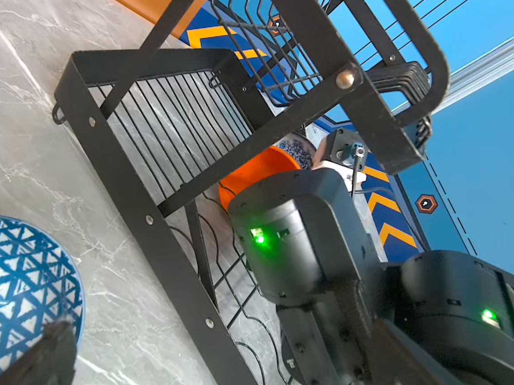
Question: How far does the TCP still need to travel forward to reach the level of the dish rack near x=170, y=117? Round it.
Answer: about 13in

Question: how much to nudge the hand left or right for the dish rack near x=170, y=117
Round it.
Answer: 3in to the left

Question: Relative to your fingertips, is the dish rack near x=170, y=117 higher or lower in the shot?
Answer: higher

